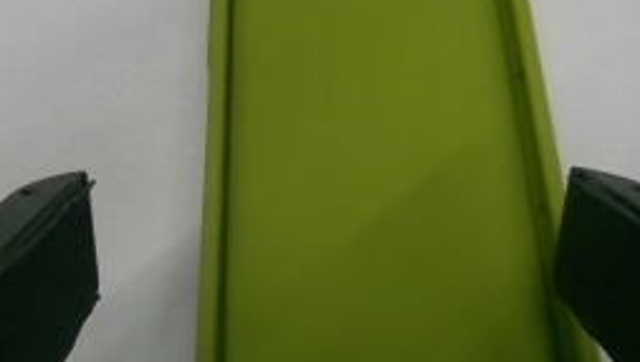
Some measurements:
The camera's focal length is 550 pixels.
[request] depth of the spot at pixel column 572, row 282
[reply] approximately 9.3 centimetres
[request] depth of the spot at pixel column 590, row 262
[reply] approximately 8.8 centimetres
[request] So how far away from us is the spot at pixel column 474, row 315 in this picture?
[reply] approximately 12.2 centimetres
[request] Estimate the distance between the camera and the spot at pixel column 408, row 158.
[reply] approximately 13.3 centimetres
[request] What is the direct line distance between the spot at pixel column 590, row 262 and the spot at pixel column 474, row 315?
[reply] approximately 3.9 centimetres
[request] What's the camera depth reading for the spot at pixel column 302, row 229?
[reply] approximately 12.7 centimetres
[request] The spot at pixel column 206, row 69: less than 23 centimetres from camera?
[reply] yes
